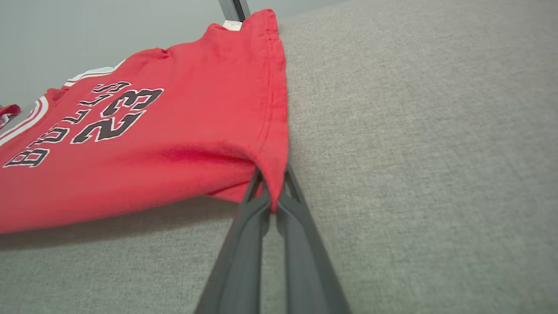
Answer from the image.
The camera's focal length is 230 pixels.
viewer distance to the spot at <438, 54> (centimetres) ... 18.0
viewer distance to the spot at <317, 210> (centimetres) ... 12.3
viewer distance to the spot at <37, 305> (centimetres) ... 13.2
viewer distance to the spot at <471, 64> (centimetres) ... 16.4
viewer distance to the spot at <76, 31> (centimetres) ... 65.2
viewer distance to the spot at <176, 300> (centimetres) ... 11.2
